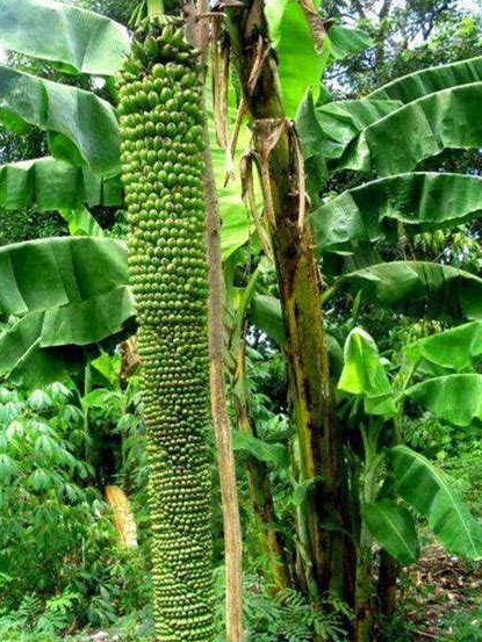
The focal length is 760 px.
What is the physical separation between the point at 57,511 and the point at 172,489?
3.10 m

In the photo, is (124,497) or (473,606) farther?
(124,497)

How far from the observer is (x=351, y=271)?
15.8ft

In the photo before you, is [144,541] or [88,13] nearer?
[88,13]

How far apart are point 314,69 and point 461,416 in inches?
77.7

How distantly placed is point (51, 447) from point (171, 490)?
9.51ft

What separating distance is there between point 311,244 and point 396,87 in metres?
1.68

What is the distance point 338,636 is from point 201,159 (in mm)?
3056

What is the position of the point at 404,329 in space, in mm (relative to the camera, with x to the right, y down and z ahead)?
(1638, 82, 7652)

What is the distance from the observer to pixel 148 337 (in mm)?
2287

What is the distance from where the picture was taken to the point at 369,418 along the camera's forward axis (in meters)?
4.14

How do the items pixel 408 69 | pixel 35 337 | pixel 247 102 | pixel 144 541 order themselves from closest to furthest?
1. pixel 247 102
2. pixel 35 337
3. pixel 144 541
4. pixel 408 69

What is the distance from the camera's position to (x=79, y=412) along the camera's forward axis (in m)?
6.24

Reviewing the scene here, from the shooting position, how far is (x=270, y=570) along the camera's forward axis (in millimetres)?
4590

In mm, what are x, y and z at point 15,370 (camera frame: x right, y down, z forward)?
(-1271, 282, 4297)

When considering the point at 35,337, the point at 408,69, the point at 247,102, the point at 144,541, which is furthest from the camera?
the point at 408,69

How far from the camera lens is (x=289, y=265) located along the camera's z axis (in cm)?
380

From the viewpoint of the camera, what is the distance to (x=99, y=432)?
7.14 m

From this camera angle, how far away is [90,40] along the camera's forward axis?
3664mm

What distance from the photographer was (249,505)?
5.33 meters

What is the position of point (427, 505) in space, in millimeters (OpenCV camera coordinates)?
(929, 917, 3787)

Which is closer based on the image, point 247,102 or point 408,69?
point 247,102

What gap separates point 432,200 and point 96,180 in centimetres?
185
